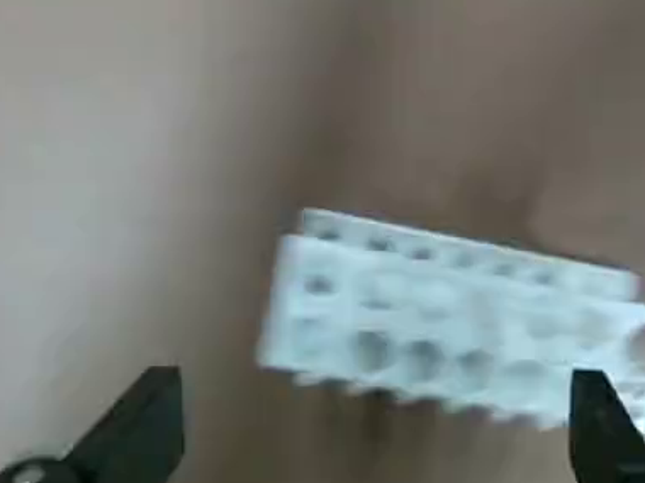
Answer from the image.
Laterally, the white perforated rack @ (415, 326) lies away from the gripper tips by 0.5 centimeters to the right.
